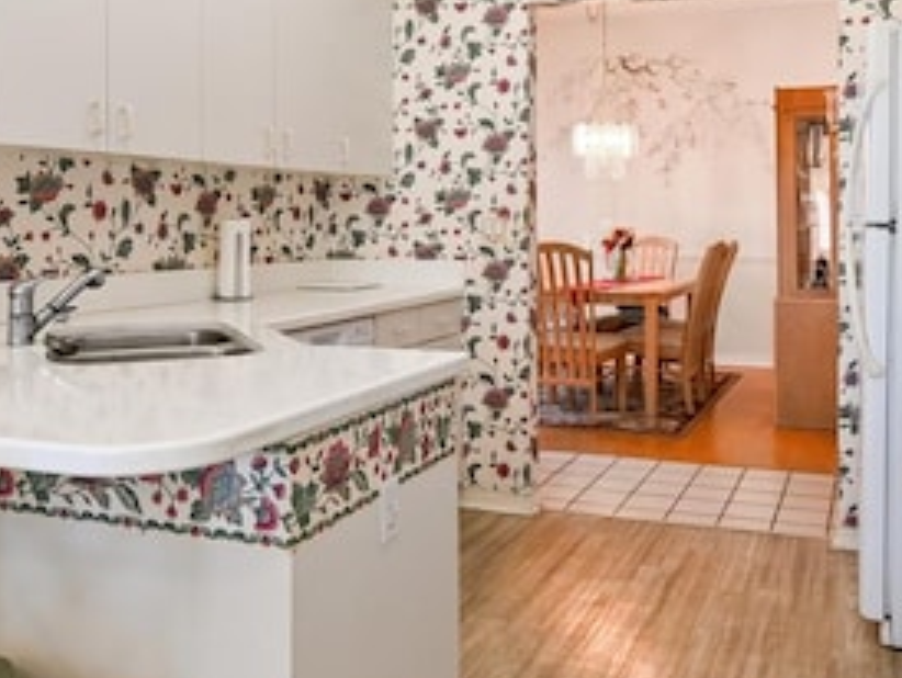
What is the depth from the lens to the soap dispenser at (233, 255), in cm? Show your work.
Opposite edges: (236, 217), (233, 301)
Real size parallel to the image plane ≈ 27.9 cm
Size in pixels = √((236 − 233)² + (301 − 217)²) = 84 px
Focal length ≈ 990 px
Depth = focal length × real size / size in pixels = 990 × 27.9 / 84 = 328.8 cm
